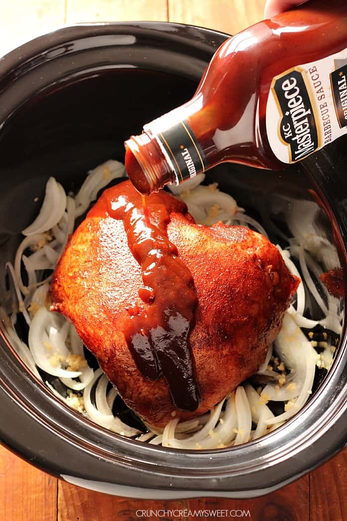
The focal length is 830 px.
narrower than 3 centimetres, the kc masterpiece logo @ x=295, y=115?
no
Along whichever side is longest, how long is the bottle label @ x=180, y=149 in cm? No need to be exact.
approx. 4 centimetres
Ignore everything else; how wide is the bottle neck @ x=165, y=153 in cm? No need to be exact.
approx. 4 centimetres
